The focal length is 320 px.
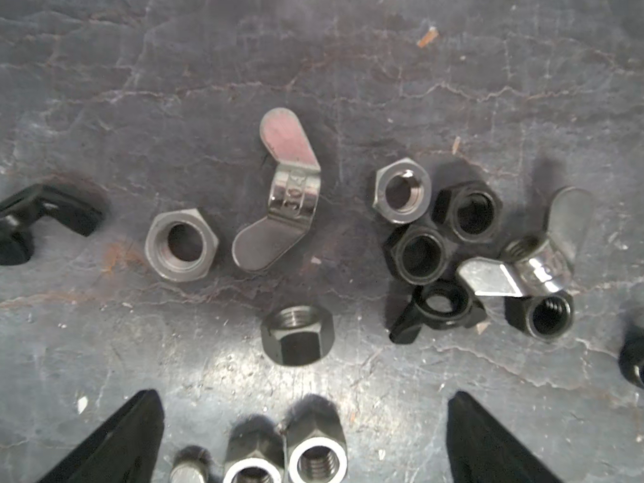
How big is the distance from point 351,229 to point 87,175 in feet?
0.330

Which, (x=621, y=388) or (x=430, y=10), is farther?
(x=621, y=388)

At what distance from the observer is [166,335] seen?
0.122 m

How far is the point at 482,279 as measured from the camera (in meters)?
0.132

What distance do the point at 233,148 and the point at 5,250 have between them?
0.281 feet

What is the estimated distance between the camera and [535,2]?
0.125 meters

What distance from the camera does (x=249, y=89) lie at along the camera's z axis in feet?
0.373

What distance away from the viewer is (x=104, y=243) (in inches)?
4.47

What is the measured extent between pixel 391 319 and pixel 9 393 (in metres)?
0.153

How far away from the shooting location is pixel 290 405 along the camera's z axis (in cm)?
13.4

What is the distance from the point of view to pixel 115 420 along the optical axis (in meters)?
0.077

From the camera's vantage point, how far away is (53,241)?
11.1cm

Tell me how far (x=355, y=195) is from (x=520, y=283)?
71mm

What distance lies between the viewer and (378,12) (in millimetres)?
117

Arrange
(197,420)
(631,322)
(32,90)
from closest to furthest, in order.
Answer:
(32,90) → (197,420) → (631,322)

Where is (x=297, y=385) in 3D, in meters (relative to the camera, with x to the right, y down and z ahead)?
(-0.011, 0.056, 0.133)

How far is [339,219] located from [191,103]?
0.068 meters

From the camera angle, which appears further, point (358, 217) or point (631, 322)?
point (631, 322)

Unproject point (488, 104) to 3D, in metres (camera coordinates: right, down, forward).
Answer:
(0.065, -0.050, 0.128)

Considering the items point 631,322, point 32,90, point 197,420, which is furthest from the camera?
point 631,322

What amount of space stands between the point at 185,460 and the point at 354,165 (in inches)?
5.20

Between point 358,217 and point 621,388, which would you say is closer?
point 358,217

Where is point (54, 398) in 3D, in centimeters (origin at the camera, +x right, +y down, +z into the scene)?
(-10.5, 5.7, 11.9)
